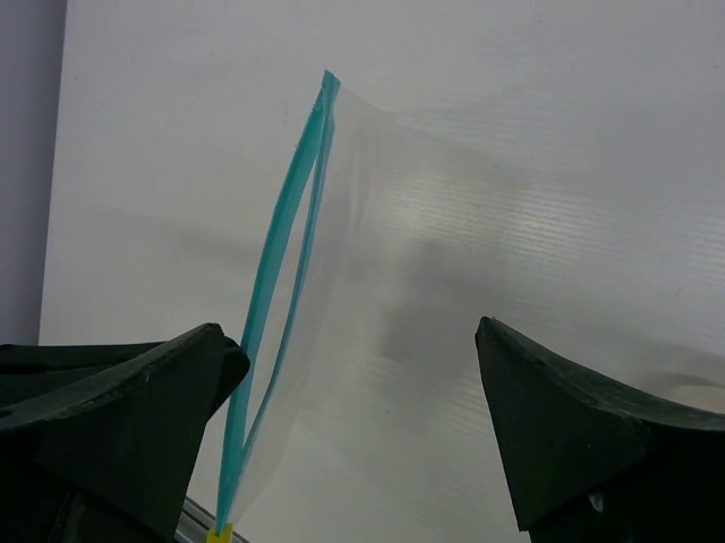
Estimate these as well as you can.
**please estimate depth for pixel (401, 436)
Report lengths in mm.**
301 mm.

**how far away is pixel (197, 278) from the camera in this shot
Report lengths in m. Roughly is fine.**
0.41 m.

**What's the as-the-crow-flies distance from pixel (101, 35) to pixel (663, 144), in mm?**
549 mm.

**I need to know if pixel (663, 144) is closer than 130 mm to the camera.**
No.

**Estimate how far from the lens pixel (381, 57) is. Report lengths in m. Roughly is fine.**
0.31 m.

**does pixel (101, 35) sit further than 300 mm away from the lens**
Yes.

